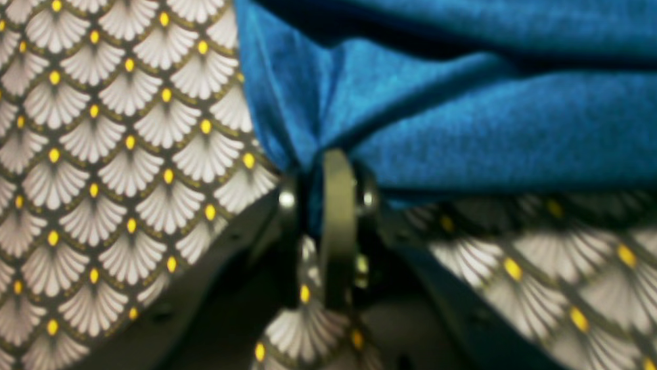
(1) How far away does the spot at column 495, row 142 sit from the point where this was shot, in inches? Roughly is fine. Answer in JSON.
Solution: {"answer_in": 5}
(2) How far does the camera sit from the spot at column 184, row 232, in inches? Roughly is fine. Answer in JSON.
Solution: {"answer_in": 6}
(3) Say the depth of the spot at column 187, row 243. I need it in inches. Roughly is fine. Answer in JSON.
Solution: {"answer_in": 6}
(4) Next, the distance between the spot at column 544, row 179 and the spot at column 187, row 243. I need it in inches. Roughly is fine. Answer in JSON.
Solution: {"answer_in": 6}
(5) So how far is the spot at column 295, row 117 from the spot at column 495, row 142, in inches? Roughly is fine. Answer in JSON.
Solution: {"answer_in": 3}
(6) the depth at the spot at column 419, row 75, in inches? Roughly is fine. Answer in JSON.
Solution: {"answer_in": 5}
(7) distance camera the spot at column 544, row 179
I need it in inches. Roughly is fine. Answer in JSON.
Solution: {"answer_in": 5}
